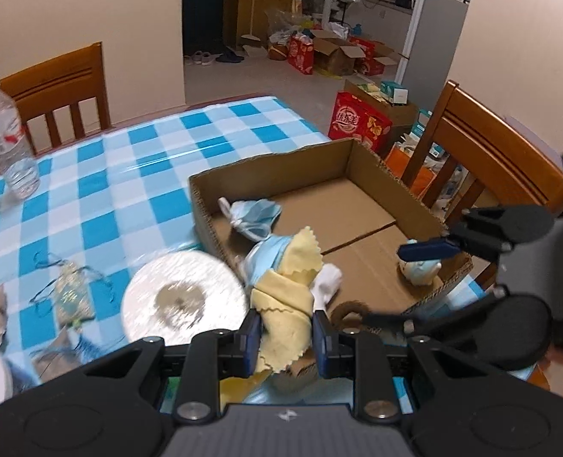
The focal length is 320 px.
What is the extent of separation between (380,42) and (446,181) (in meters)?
3.98

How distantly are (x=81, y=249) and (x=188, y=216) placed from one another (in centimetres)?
15.5

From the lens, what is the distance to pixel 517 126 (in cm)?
120.8

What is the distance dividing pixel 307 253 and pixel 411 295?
25.0 cm

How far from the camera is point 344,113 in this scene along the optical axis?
1.81 meters

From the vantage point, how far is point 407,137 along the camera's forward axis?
1.54 metres

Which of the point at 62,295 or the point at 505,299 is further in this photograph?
the point at 62,295

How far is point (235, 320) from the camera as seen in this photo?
221 millimetres

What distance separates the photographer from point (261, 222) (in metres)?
0.36

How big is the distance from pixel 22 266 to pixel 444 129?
2.776 ft

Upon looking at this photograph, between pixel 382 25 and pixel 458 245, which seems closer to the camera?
pixel 458 245

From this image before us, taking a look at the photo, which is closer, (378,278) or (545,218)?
(545,218)

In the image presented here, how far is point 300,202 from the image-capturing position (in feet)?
1.43

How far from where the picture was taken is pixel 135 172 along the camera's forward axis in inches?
18.58

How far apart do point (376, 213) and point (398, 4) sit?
451.9cm

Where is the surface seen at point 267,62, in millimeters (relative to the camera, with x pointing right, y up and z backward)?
(-152, 1753, -3035)

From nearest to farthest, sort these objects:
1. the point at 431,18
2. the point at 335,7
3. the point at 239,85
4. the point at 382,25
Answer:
the point at 431,18 → the point at 239,85 → the point at 335,7 → the point at 382,25

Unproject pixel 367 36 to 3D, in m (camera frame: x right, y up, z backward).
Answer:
(1.198, 2.746, -3.830)

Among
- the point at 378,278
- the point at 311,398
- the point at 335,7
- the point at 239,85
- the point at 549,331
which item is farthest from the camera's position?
the point at 335,7

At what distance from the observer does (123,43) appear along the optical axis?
1512mm

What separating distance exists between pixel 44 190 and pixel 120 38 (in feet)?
5.26

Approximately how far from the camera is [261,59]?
310.4 cm

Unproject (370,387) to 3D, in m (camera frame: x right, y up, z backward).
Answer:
(0.021, -0.037, -0.065)
